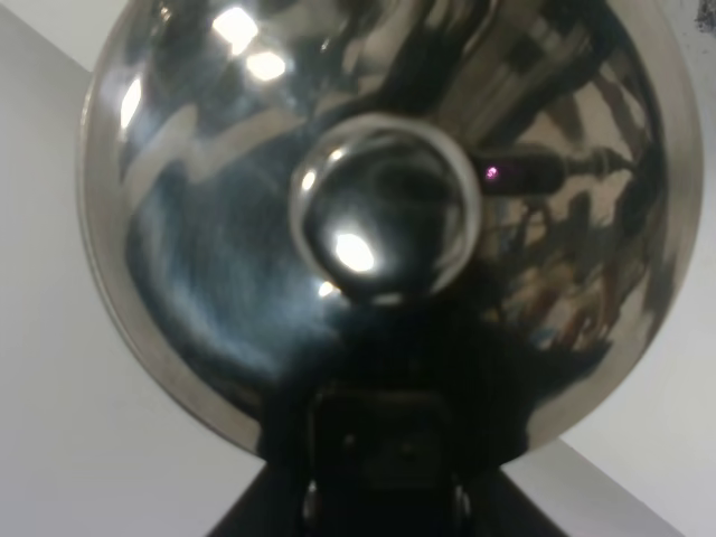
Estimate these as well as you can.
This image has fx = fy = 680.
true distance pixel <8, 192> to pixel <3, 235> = 0.030 meters.
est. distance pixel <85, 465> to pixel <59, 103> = 0.251 meters.
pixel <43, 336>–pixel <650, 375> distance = 0.360 meters.
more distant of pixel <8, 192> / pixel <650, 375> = Pixel <8, 192>.
